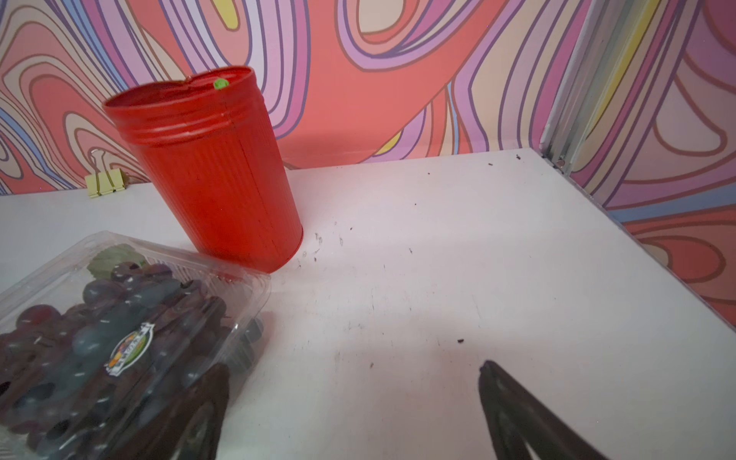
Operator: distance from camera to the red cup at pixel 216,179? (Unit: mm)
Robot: 200 millimetres
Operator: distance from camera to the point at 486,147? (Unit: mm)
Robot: 416 millimetres
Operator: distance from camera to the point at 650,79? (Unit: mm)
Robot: 270 millimetres
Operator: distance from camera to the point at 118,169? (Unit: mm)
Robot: 426 millimetres
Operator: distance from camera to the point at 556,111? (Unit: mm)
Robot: 377 millimetres
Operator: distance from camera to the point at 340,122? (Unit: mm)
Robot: 402 millimetres
